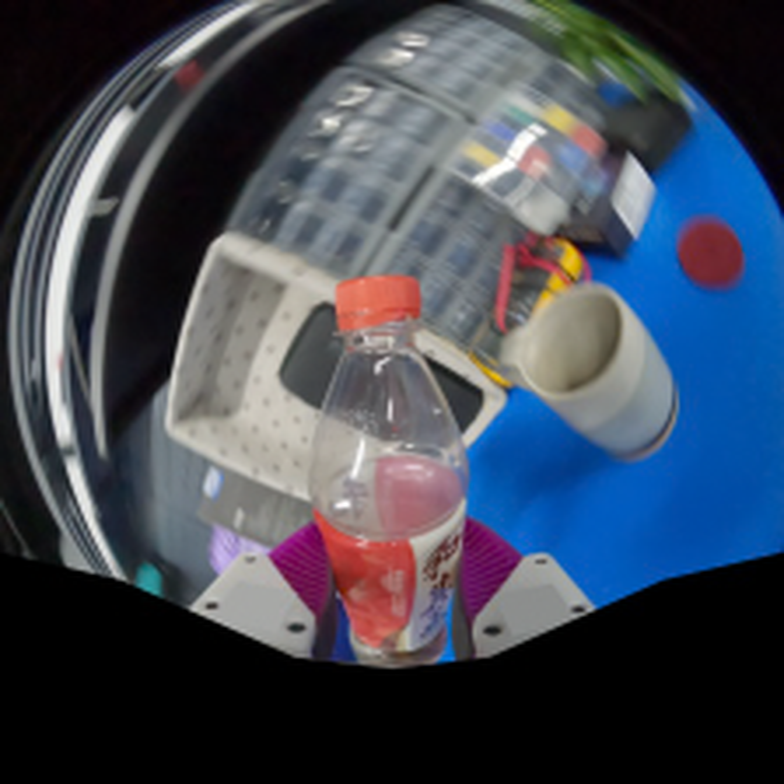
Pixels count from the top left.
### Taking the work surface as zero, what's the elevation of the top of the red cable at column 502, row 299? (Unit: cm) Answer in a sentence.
Its top is 7.5 cm up.

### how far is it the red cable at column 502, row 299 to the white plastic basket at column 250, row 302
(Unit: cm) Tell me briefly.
Somewhere around 28.9 cm.

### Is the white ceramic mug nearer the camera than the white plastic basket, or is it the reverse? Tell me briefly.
Looks like the white ceramic mug.

